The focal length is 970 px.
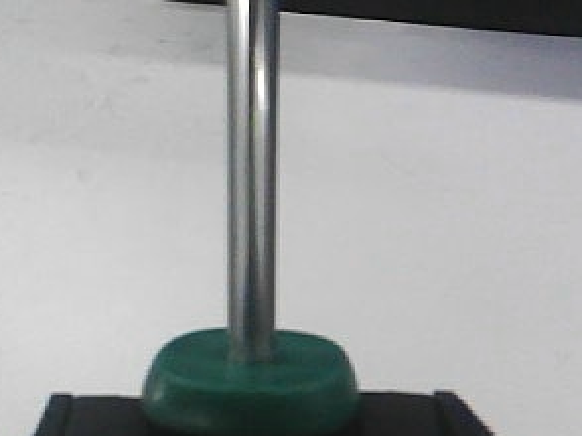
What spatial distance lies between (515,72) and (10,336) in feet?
1.20

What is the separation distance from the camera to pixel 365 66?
0.68 metres

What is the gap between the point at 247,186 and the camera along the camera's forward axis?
0.12 m

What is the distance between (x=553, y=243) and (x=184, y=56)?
294 millimetres

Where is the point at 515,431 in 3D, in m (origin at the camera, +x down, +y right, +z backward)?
(0.107, 0.112, -0.499)

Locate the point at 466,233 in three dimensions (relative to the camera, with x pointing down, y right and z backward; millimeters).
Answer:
(9, 102, -579)

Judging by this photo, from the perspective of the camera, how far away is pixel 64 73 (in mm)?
703

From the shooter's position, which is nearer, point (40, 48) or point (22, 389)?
point (22, 389)

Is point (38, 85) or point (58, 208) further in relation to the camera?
point (38, 85)

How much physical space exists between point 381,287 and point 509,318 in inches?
2.84

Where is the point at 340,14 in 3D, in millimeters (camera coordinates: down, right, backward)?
(-148, 35, -712)

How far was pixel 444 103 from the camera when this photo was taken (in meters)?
0.65

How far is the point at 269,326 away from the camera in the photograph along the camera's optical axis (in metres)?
0.12

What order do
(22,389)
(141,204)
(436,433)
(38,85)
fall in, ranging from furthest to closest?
(38,85) → (141,204) → (22,389) → (436,433)

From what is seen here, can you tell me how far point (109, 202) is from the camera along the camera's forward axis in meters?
0.62

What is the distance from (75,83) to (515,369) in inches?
14.44

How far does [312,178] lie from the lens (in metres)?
0.62

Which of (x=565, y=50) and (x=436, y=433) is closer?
(x=436, y=433)

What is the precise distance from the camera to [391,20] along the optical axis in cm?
70.3

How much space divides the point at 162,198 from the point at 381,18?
8.44 inches

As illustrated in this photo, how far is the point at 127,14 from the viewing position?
0.74 metres

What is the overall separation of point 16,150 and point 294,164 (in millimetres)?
191

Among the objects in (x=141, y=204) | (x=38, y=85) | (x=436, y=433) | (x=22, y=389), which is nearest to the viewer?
(x=436, y=433)
